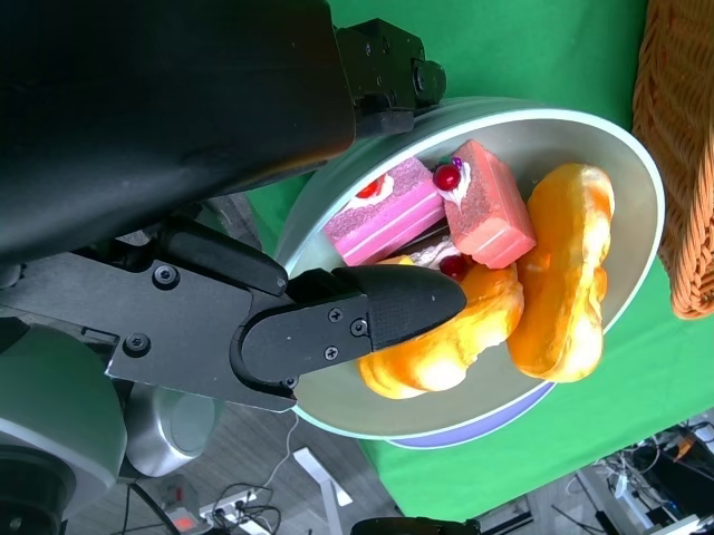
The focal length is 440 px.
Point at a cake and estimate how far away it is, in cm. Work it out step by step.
Pixel: (491, 206)
Edge pixels: (462, 145), (503, 267)
Apparent size = sqrt((503 - 462)^2 + (267 - 145)^2) = 129 px
True size ≈ 6.3 cm
Depth = focal length * true size / apparent size = 440 * 6.3 / 129 = 21.5 cm
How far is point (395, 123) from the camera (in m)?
0.151
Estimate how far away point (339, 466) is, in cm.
179.7
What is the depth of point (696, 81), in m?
0.213
